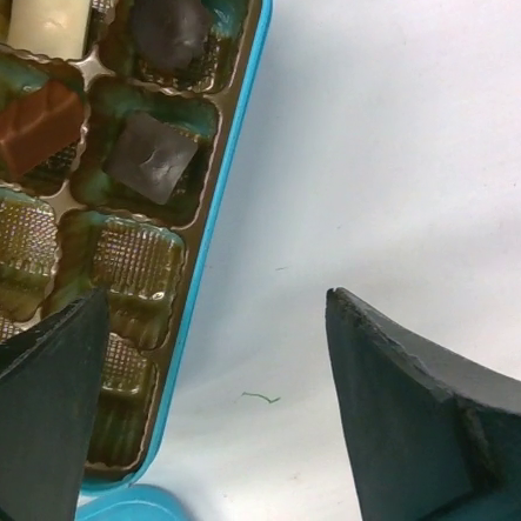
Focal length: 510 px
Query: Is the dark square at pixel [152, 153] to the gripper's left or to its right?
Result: left
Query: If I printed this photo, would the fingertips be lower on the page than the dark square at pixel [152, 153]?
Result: Yep
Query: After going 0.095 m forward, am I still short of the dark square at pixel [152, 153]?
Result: Nope
